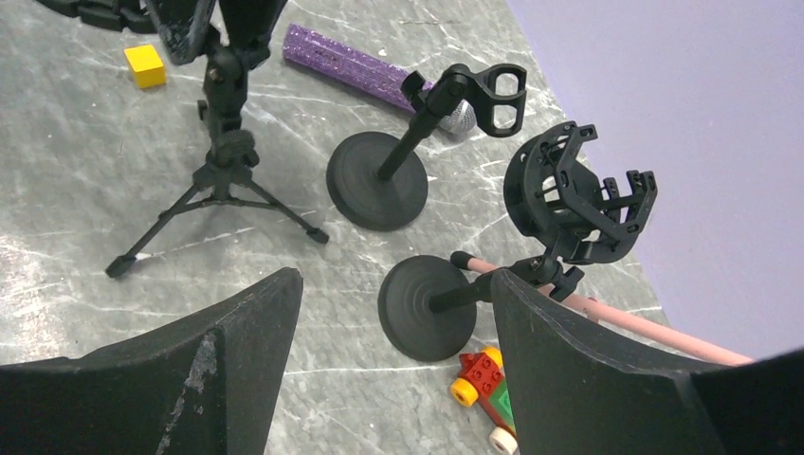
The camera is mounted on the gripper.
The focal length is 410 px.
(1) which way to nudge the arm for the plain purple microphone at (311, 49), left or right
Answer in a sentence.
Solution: To bring the tool in line with the plain purple microphone at (311, 49), nudge it left.
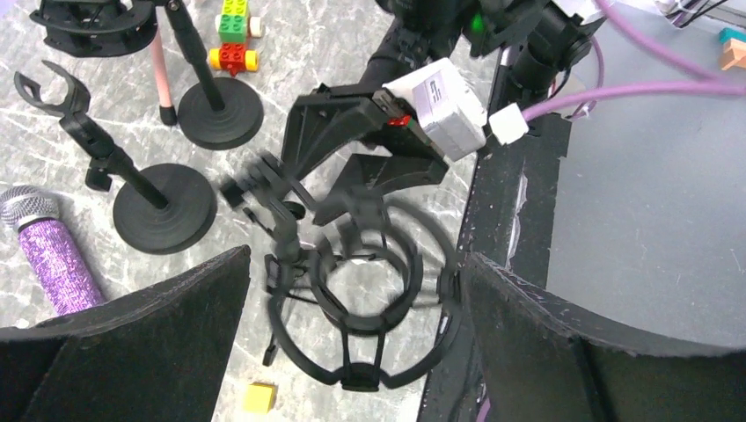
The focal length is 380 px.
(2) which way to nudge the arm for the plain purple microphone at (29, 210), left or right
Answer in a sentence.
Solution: To bring the tool in line with the plain purple microphone at (29, 210), nudge it left.
